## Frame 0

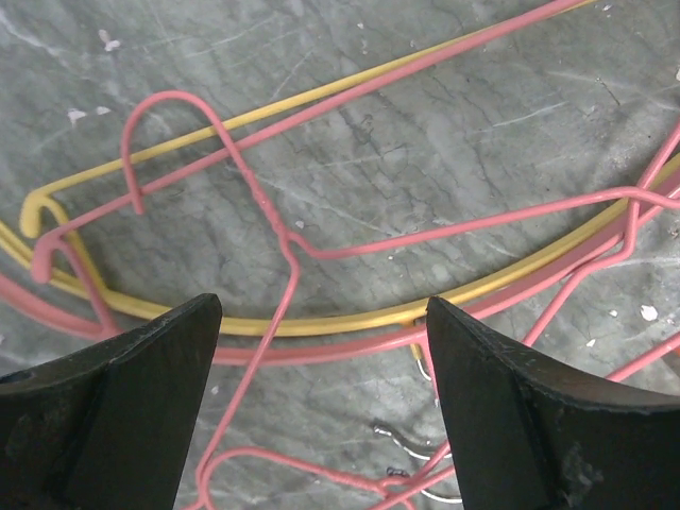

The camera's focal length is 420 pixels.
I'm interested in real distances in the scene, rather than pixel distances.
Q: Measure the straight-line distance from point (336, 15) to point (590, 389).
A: 18.3cm
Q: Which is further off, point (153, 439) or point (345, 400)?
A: point (345, 400)
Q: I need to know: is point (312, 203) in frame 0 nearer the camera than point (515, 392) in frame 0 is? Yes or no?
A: no
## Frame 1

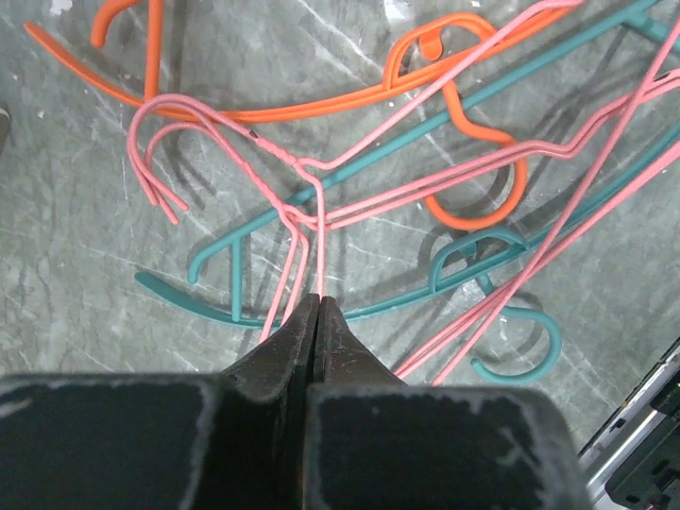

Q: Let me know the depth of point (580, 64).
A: 22.5cm
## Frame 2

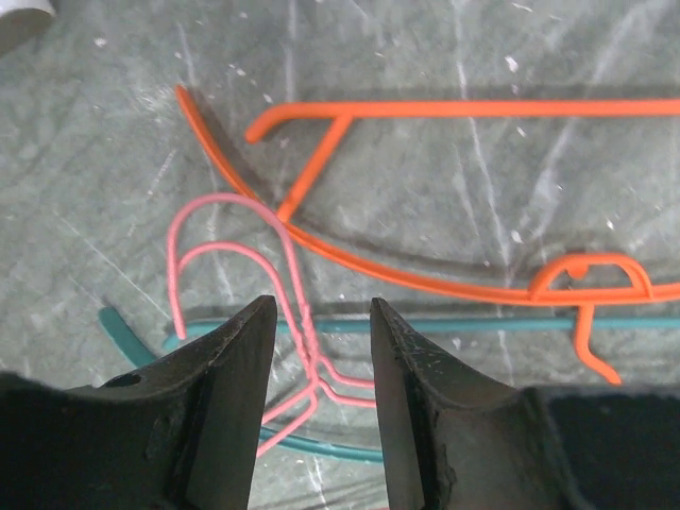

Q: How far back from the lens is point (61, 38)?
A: 17.8cm
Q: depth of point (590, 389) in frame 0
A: 7.2cm
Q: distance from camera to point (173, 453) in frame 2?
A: 6.8cm
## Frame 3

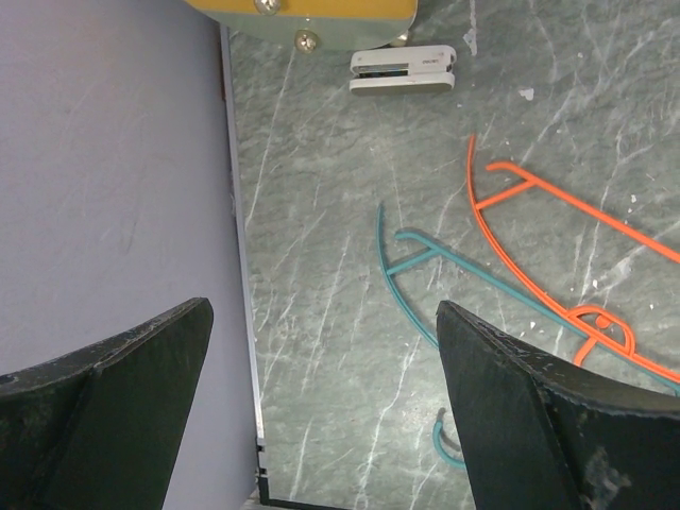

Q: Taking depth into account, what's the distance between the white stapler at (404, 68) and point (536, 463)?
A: 40.3cm
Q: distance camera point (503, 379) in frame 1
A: 29.3cm
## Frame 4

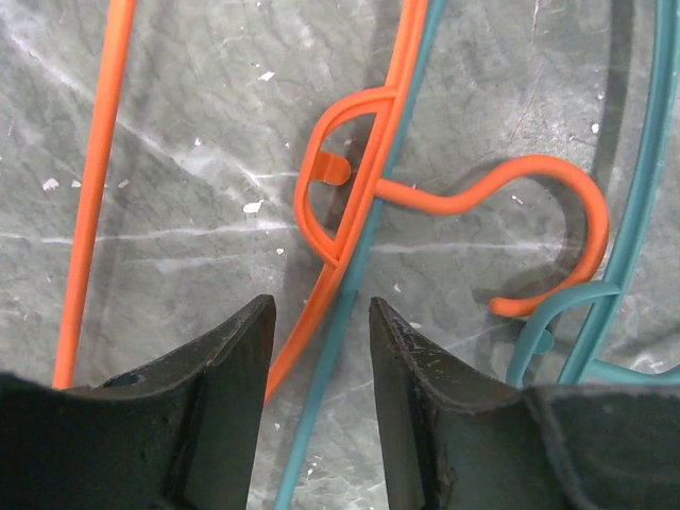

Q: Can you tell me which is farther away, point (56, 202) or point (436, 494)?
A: point (56, 202)
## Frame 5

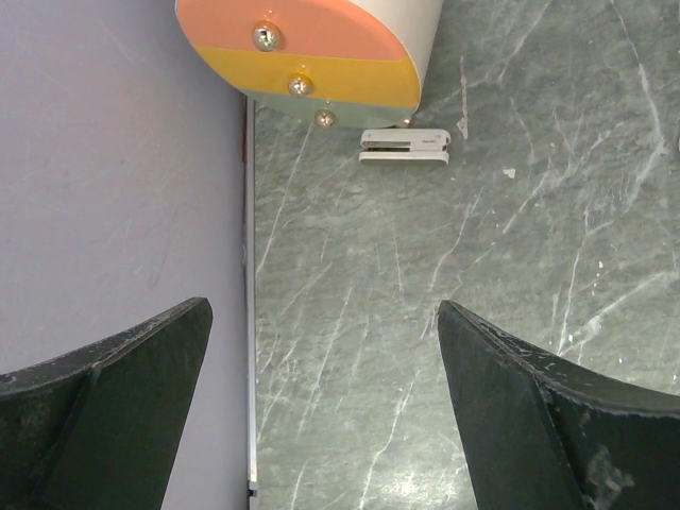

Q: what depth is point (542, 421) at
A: 8.0cm
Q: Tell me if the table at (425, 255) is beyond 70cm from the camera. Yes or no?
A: no
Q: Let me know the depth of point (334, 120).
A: 49.1cm
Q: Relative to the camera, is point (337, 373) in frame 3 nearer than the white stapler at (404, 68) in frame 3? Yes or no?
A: no
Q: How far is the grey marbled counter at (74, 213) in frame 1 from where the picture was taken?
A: 27.0cm
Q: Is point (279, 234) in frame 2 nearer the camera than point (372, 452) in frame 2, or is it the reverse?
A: point (279, 234) in frame 2
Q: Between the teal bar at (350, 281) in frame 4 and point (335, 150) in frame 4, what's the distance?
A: 5.1cm
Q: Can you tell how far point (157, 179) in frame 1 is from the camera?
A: 25.6cm
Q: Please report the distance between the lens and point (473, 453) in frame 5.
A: 11.8cm
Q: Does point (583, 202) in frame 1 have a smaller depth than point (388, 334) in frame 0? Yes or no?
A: no
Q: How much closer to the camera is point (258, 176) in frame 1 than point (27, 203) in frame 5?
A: 7.0cm
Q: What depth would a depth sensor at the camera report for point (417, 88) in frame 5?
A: 38.4cm
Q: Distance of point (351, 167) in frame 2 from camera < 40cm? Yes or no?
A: yes
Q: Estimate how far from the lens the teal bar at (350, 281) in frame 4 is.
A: 16.6cm
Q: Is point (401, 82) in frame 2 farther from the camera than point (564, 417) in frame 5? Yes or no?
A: yes
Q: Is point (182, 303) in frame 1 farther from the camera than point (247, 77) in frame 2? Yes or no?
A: yes
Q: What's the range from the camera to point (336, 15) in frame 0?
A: 18.9cm
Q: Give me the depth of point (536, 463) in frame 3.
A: 8.0cm
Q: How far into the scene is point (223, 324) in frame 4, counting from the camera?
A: 11.5cm
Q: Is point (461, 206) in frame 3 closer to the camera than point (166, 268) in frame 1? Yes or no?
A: no
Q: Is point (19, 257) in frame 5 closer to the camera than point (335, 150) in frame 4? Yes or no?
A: no
